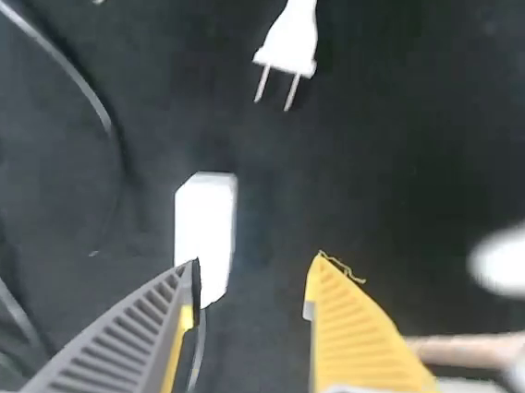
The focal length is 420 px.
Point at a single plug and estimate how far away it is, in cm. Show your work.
Location: (287, 48)
Edge pixels: (258, 50), (315, 52)
Span in the image = sqrt((315 - 258)^2 + (52 - 50)^2) = 57 px
True span: about 2.4 cm
Distance from the camera = focal length * true span / span in the image = 420 * 2.4 / 57 = 17.7 cm
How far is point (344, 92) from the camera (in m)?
0.183
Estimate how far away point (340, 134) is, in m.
0.187
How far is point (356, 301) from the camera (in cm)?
11.1
